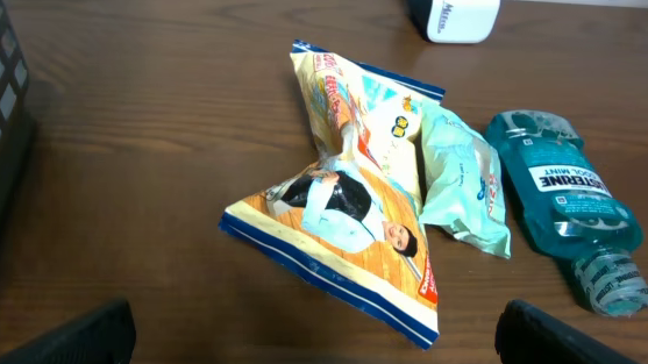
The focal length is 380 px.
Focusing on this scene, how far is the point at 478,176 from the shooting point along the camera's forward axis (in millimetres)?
255

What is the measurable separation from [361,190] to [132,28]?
0.363m

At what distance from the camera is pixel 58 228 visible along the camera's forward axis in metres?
0.238

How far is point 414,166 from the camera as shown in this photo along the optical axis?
28.4cm

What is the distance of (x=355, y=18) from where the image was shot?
0.494 metres

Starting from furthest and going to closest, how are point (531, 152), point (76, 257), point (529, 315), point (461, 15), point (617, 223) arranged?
point (461, 15) → point (531, 152) → point (617, 223) → point (76, 257) → point (529, 315)

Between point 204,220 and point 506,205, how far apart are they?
23.0 centimetres

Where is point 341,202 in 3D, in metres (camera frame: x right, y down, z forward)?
(0.009, 0.011, 0.193)

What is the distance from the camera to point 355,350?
0.695ft

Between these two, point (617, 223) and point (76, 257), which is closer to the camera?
point (76, 257)

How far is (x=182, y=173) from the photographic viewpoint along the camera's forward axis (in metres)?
0.282

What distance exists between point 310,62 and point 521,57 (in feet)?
1.058

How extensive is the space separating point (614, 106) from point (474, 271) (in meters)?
0.312

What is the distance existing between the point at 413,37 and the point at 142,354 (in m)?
0.442

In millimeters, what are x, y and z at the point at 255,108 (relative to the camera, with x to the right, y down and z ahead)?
(-63, -67, 344)

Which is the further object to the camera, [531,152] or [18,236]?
[531,152]

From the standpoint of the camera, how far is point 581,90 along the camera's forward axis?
439 millimetres

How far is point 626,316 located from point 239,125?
31.3 cm

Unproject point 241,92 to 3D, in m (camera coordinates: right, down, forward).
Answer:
(-0.079, -0.085, 0.359)

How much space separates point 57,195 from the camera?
0.836 ft

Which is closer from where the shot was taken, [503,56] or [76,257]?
[76,257]

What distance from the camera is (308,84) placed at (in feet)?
0.943

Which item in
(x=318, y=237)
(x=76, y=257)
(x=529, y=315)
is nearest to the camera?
(x=529, y=315)
